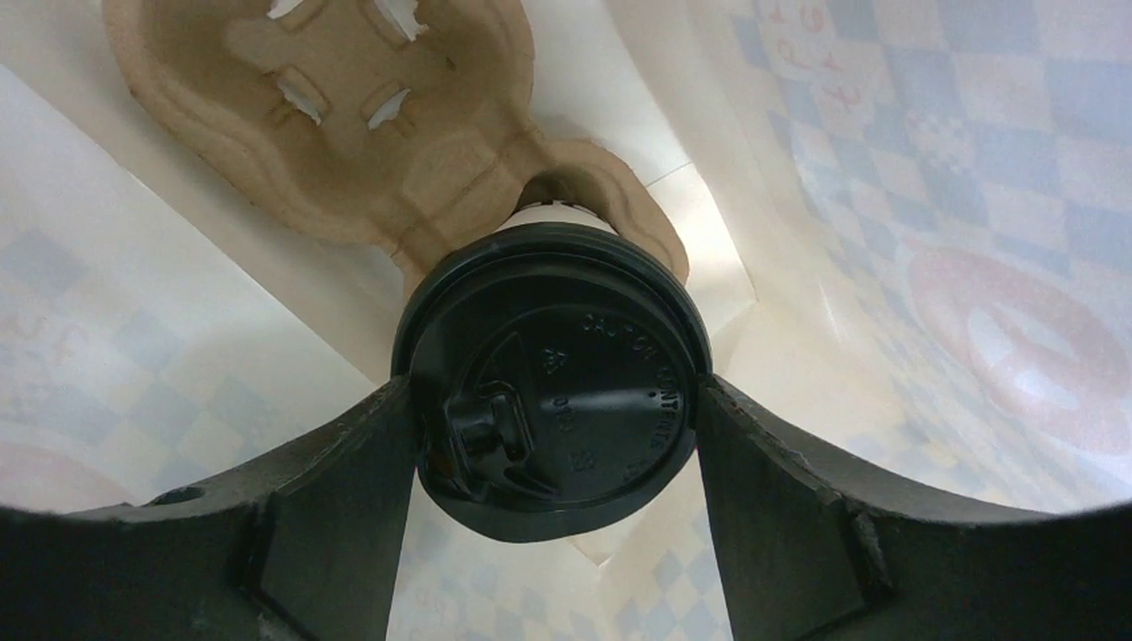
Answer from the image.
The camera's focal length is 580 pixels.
check: width of the black lid < 0.1m? True or false?
Answer:
true
Tell me the distance between the camera and the black lid. Reply in plain English.
Answer:
It's about 0.139m away.
